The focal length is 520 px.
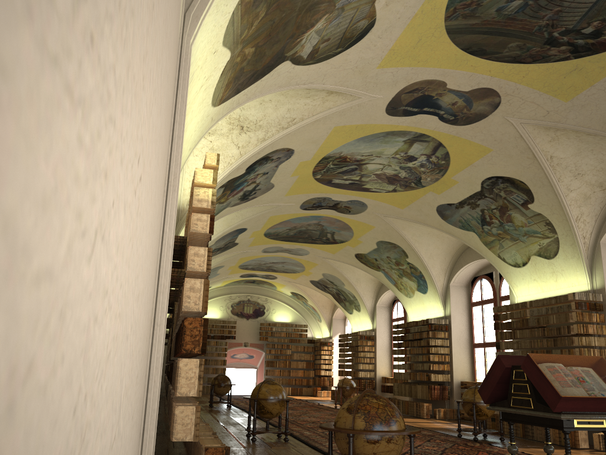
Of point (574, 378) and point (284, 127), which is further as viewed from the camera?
point (284, 127)

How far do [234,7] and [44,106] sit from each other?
5189mm

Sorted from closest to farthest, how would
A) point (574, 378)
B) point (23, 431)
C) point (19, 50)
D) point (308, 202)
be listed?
point (19, 50) → point (23, 431) → point (574, 378) → point (308, 202)

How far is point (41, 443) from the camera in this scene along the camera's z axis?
1.60 feet

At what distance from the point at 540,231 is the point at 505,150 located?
10.7 feet

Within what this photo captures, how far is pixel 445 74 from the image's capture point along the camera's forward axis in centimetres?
1051

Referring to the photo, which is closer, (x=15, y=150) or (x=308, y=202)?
(x=15, y=150)

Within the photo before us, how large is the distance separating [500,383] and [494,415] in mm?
8995

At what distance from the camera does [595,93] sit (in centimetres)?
1040

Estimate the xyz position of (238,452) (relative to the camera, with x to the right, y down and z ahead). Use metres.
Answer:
(-1.32, 4.35, 10.67)

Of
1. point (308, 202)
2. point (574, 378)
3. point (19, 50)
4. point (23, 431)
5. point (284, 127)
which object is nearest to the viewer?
point (19, 50)

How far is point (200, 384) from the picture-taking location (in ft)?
23.2

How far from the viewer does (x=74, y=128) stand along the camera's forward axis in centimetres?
51

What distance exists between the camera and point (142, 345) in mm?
2618

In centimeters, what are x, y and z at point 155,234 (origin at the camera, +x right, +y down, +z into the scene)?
(-82, -2, 292)

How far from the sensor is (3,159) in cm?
31

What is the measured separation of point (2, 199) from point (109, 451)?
109 centimetres

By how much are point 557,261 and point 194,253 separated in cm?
1170

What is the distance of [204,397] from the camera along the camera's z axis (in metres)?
30.5

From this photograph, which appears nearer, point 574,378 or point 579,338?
point 574,378

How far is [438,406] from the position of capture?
21.4 metres

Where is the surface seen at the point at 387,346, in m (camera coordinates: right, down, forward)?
(4.63, 5.89, 28.58)

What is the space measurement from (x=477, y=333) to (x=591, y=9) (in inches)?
577
